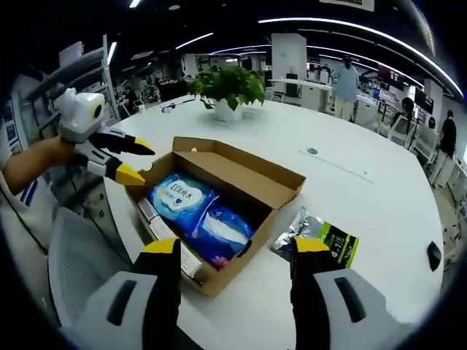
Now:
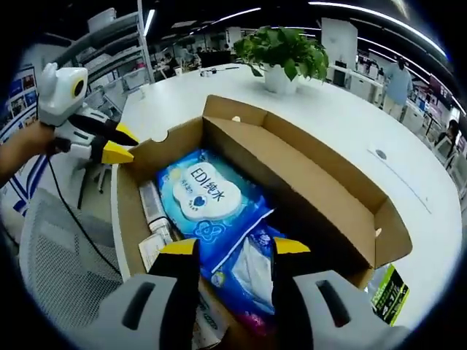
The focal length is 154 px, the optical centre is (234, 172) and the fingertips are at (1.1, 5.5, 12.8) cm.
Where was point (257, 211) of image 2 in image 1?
[210, 198]
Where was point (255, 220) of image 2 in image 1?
[210, 203]
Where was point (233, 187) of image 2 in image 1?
[197, 190]
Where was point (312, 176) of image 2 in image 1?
[246, 176]
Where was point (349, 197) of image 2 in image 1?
[272, 184]
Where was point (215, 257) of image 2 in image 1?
[192, 225]
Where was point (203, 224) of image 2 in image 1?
[182, 213]
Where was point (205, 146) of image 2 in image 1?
[176, 170]
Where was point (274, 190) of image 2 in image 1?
[222, 188]
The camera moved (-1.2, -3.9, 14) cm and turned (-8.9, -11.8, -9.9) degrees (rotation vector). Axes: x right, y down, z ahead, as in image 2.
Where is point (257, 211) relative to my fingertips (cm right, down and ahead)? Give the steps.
Same point in image 1: (210, 198)
Lens distortion: small
Without the rotation = (210, 198) rotated by (8.9, 11.8, 9.9) degrees = (240, 172)
Parallax in y = 172 − 211 = -39 px
Pixels from centre = 172 − 172 = 0 px
Depth = (focal length × move down − pixels from centre × move ahead) / parallax = (154 × (-3.9) − 0 × 14) / (-39) = (-600.6 − 0) / (-39) = -600.6 / (-39) = 15.4 cm
Right of the camera ≈ 2.4 cm
Down from the camera ≈ 4.1 cm
Offset = (right, down, depth) − fingertips = (2.4, 4.1, 15.4) − (1.1, 5.5, 12.8) = (1.3, -1.4, 2.6) cm
Between the fingers? no
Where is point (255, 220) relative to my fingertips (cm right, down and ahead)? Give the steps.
Same point in image 1: (210, 203)
Lens distortion: small
Without the rotation = (210, 203) rotated by (8.9, 11.8, 9.9) degrees = (239, 177)
Parallax in y = 177 − 220 = -43 px
Pixels from centre = 177 − 172 = 5 px
Depth = (focal length × move down − pixels from centre × move ahead) / parallax = (154 × (-3.9) − 5 × 14) / (-43) = (-600.6 − 70) / (-43) = -670.6 / (-43) = 15.6 cm
Right of the camera ≈ 2.2 cm
Down from the camera ≈ 5.1 cm
Offset = (right, down, depth) − fingertips = (2.2, 5.1, 15.6) − (1.1, 5.5, 12.8) = (1.1, -0.4, 2.8) cm
Between the fingers? no
